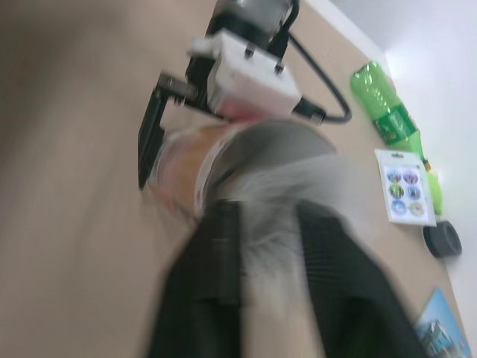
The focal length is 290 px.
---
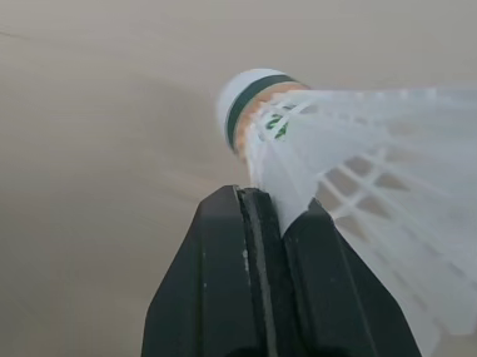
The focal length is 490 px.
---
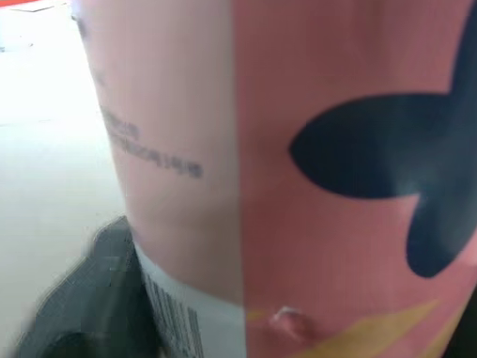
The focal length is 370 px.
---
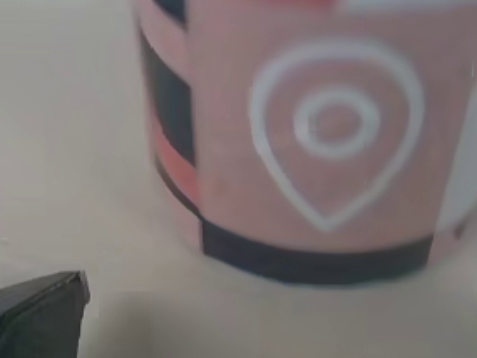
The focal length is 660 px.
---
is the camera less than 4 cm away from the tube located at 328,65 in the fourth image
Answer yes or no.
No.

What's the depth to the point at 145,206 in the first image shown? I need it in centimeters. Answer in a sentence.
Measured from the camera, the point at 145,206 in the first image shown is 22.9 cm away.

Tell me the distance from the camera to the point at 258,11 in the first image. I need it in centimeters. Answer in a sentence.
As far as I can tell, the point at 258,11 in the first image is 19.1 cm from the camera.

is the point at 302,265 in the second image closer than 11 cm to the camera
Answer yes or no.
Yes.

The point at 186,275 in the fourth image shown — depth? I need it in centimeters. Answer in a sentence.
The distance from the camera to the point at 186,275 in the fourth image shown is 11.5 cm.

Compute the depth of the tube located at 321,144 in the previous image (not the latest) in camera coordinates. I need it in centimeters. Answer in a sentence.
From where the picture was taken, the tube located at 321,144 in the previous image (not the latest) is about 4.4 cm away.

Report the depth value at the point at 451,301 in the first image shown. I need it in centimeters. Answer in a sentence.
Relative to the camera, the point at 451,301 in the first image shown sits at a depth of 50.2 cm.

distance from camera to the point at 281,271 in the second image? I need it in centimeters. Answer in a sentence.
The camera sees the point at 281,271 in the second image at a depth of 6.8 cm.

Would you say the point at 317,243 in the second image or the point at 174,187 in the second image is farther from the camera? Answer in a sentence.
Comparing the point at 317,243 in the second image with the point at 174,187 in the second image, the object at greater depth is the point at 174,187 in the second image.

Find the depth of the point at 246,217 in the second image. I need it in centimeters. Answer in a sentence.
The point at 246,217 in the second image sits 7.6 cm from the camera.

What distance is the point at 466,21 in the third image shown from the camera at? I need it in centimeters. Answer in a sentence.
The z-distance from the camera to the point at 466,21 in the third image shown is 3.9 cm.

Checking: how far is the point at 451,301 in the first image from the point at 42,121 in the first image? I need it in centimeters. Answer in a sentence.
Taking depth into account, the point at 451,301 in the first image and the point at 42,121 in the first image are 64.1 cm apart.

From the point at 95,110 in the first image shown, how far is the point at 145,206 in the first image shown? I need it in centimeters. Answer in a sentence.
Taking depth into account, the point at 95,110 in the first image shown and the point at 145,206 in the first image shown are 8.8 cm apart.

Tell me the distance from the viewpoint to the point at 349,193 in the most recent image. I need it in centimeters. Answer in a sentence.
The range from the camera to the point at 349,193 in the most recent image is 9.6 cm.

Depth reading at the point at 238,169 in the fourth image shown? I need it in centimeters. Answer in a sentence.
The camera sees the point at 238,169 in the fourth image shown at a depth of 9.8 cm.

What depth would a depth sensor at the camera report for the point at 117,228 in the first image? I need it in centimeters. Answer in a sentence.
The point at 117,228 in the first image lies at roughly 21.0 cm from the camera.

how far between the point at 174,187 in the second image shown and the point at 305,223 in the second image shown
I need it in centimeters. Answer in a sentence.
The distance separating the point at 174,187 in the second image shown and the point at 305,223 in the second image shown is roughly 7.6 cm.

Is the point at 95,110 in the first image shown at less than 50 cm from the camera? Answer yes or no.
Yes.

